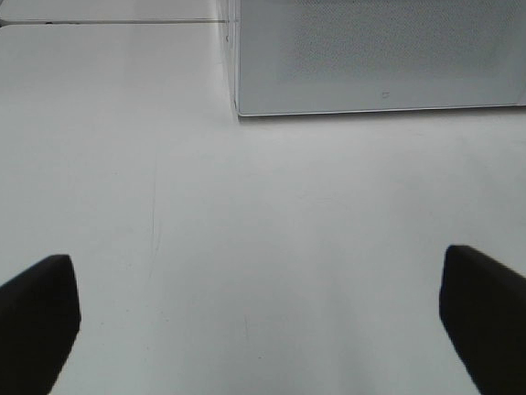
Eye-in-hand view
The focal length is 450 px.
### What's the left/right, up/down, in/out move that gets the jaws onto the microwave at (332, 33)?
8.6 cm right, 2.3 cm up, 39.1 cm forward.

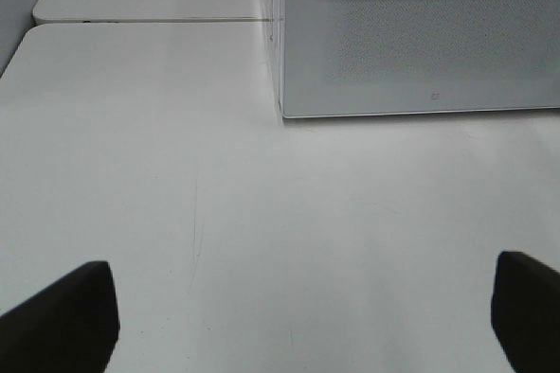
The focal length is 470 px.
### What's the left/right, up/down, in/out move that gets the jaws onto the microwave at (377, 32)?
8.3 cm right, 2.3 cm up, 39.1 cm forward.

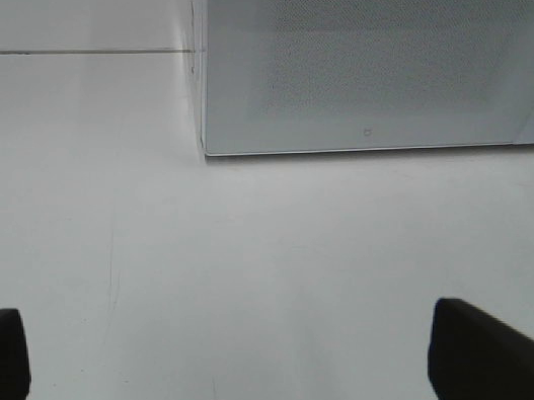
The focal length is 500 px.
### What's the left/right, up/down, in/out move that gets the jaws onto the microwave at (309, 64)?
8.7 cm right, 2.3 cm up, 39.2 cm forward.

